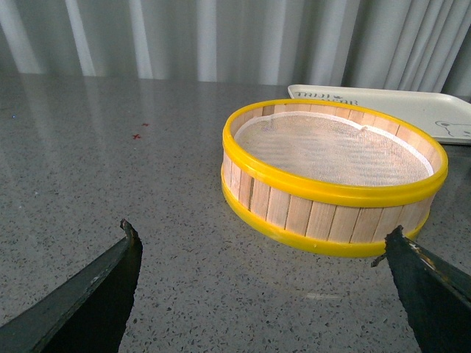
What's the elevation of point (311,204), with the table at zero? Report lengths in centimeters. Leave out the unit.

5

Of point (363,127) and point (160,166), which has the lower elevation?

point (160,166)

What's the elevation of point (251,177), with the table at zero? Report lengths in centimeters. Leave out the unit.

5

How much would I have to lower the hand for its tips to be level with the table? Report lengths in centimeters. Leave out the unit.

11

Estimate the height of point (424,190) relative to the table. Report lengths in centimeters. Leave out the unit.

6

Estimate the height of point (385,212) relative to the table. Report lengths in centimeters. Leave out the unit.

5

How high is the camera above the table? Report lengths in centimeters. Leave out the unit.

18

